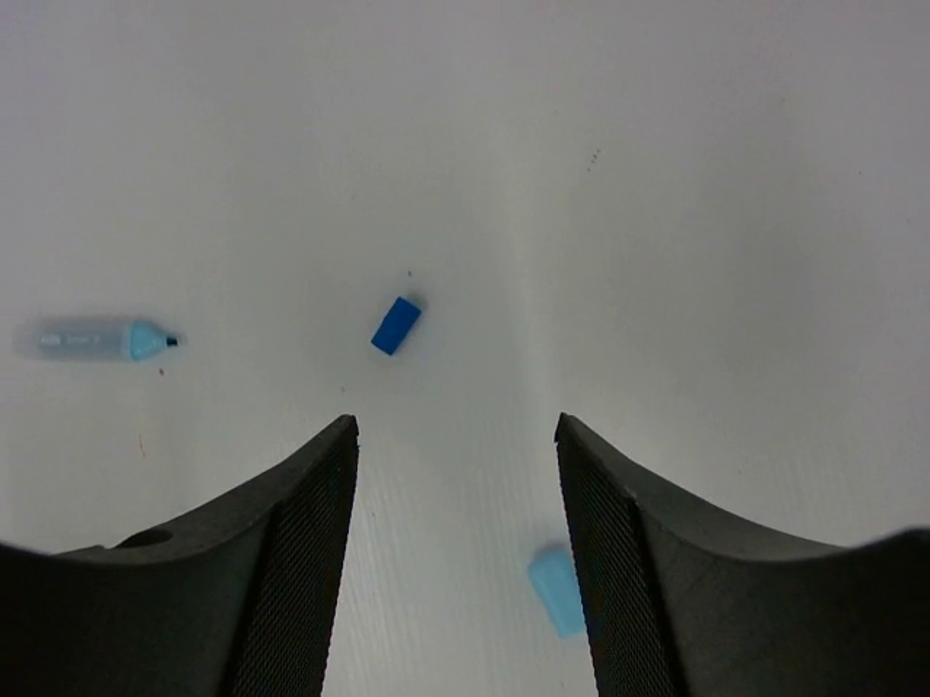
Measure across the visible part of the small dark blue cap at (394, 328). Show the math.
True size ≈ 3.4 cm
Endpoints: (380, 351), (413, 299)
Apparent size = √((413 − 380)² + (351 − 299)²) = 62 px
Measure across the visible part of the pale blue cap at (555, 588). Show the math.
True size ≈ 4.6 cm
Endpoints: (545, 547), (568, 638)
Apparent size = √((568 − 545)² + (638 − 547)²) = 94 px
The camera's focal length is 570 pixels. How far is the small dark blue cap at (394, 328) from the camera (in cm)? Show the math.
Distance = focal length × true size / apparent size = 570 × 3.4 / 62 = 31.3 cm
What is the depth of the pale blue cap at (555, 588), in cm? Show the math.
Distance = focal length × true size / apparent size = 570 × 4.6 / 94 = 27.9 cm
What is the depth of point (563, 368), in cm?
31.2
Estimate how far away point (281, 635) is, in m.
0.086
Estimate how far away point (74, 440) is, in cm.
34.0
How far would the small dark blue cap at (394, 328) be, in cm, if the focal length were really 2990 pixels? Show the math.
Distance = focal length × true size / apparent size = 2990 × 3.4 / 62 = 164.0 cm
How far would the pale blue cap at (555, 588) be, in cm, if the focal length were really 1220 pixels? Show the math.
Distance = focal length × true size / apparent size = 1220 × 4.6 / 94 = 59.7 cm
